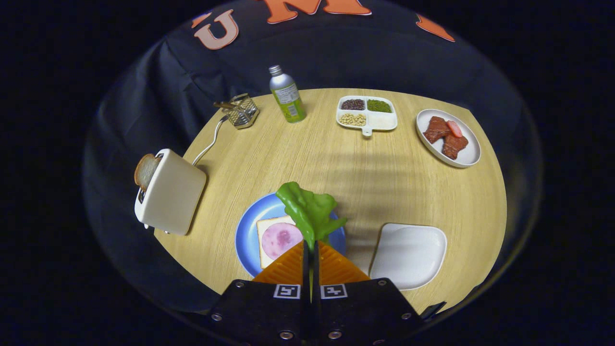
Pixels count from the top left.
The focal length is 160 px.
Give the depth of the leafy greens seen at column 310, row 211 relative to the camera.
6.3 in
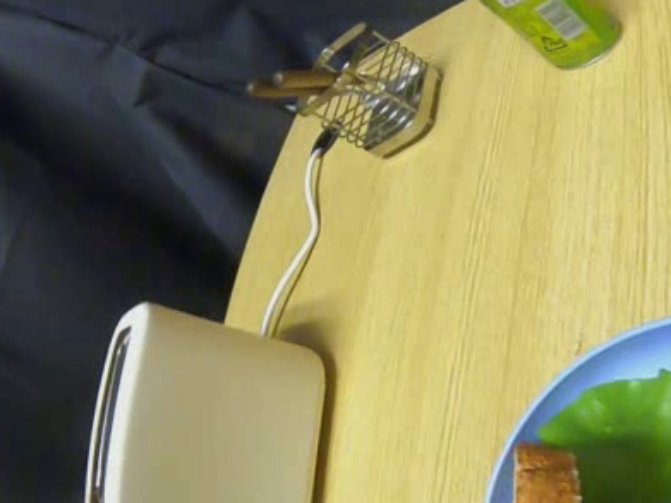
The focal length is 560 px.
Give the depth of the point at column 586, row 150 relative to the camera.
12.9 in
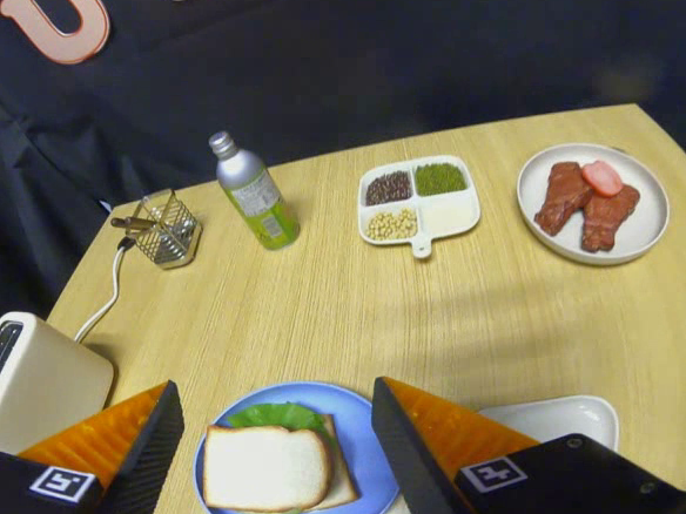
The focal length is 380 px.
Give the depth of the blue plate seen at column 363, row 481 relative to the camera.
11.5 in
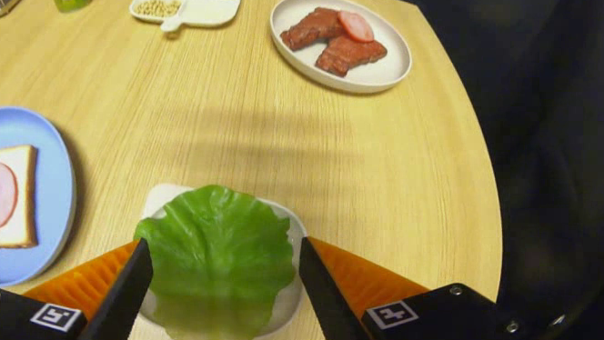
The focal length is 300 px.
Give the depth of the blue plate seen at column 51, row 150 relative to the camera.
8.5 in
